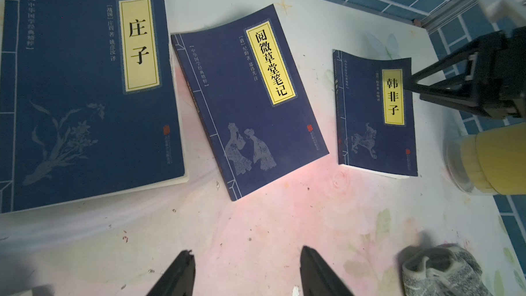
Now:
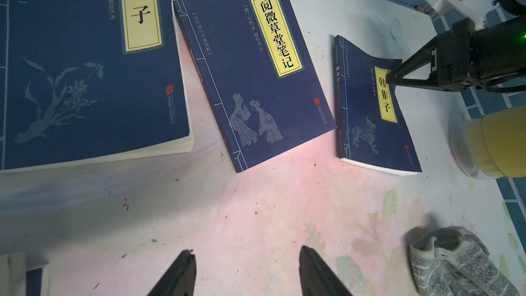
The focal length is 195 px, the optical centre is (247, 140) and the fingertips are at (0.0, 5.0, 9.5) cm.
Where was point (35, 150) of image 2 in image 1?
[41, 190]
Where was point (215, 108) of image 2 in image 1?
[211, 139]
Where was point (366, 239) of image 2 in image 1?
[359, 261]
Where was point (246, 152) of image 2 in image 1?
[241, 181]
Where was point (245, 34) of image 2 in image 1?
[240, 64]
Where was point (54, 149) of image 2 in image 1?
[58, 189]
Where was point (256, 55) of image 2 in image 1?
[251, 85]
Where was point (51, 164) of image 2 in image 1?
[56, 203]
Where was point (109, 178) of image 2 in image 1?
[110, 212]
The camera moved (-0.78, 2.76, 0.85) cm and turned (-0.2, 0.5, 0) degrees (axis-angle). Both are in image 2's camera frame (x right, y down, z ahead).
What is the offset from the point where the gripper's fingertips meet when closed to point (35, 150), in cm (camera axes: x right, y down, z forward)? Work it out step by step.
Same point in image 1: (41, 190)
Lens distortion: small
Without the rotation = (41, 190) rotated by (0.2, -0.5, 0) degrees = (38, 190)
Disparity in y = 190 − 150 = 40 px
Pixels from centre = 190 − 140 = 50 px
Depth = (focal length × move down − pixels from centre × move ahead) ÷ disparity = (195 × 2.76 − 50 × 0.85) ÷ 40 = (538.2 − 42.5) ÷ 40 = 495.7 ÷ 40 = 12.4 cm
Right of the camera = (x − centre x) × depth ÷ focal length = (35 − 247) × 12.4 ÷ 195 = -13.5 cm
Down from the camera = (y − centre y) × depth ÷ focal length = (150 − 140) × 12.4 ÷ 195 = 0.6 cm
From the fingertips = (right, down, depth) − fingertips = (-13.5, 0.6, 12.4) − (0.0, 5.0, 9.5) = (-13.5, -4.4, 2.9) cm
Would closing now pinch that exact spot? no
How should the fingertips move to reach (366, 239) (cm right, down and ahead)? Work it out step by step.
Same point in image 1: (359, 261)
Lens distortion: small, but non-square pixels can throw off triangulation
Depth by eye ≈ 23.8 cm
Right of the camera ≈ 14.7 cm
Down from the camera ≈ 11.3 cm
From the fingertips = (right, down, depth) − fingertips = (14.7, 11.3, 23.8) − (0.0, 5.0, 9.5) = (14.7, 6.3, 14.3) cm
Would closing now pinch that exact spot? no
